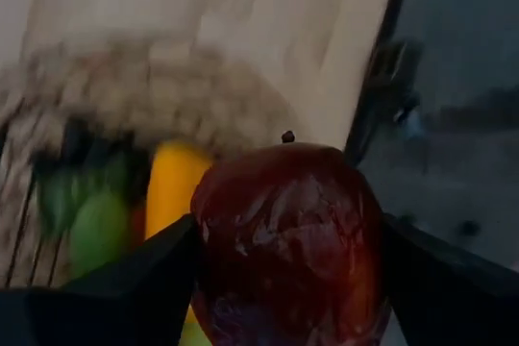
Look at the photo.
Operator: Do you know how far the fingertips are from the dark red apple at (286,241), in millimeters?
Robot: 24 mm
